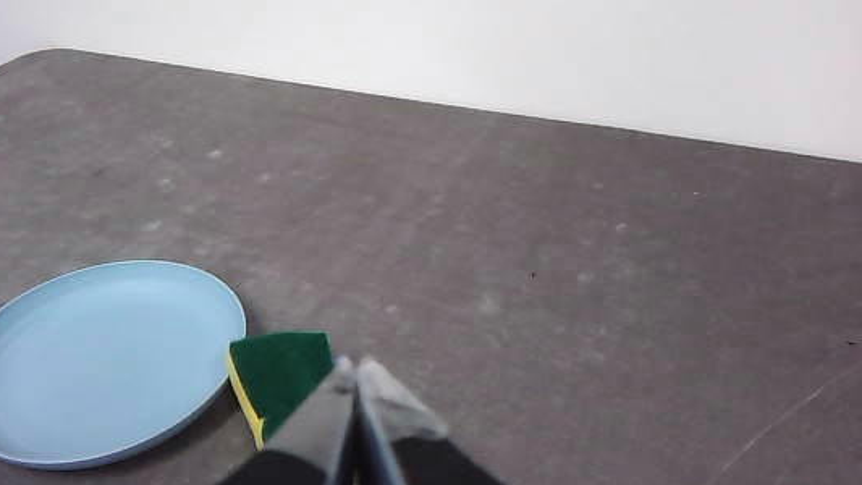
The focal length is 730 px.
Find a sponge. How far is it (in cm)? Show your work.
Pixel: (282, 374)
Edges: (238, 399), (331, 361)
Size in the image = √((331 − 238)² + (399 − 361)²) = 100 px
Physical size ≈ 6.4 cm
Distance = focal length × physical size ÷ size in the image = 730 × 6.4 ÷ 100 = 46.7 cm
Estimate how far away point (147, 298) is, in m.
0.572
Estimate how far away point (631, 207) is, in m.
0.660
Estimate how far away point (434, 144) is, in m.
0.771
